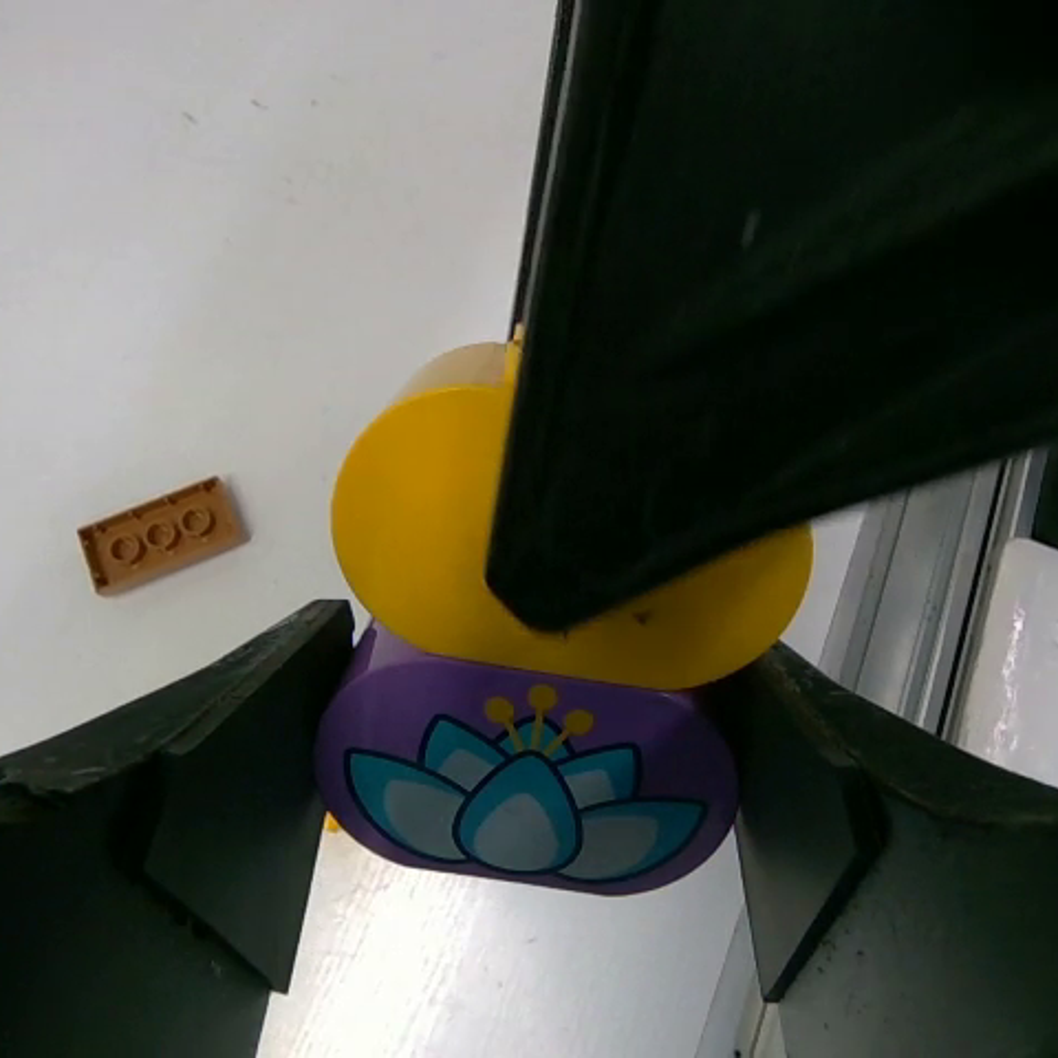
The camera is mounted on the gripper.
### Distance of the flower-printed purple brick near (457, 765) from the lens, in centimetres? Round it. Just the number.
12

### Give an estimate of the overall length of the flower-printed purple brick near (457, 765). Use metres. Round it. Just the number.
0.06

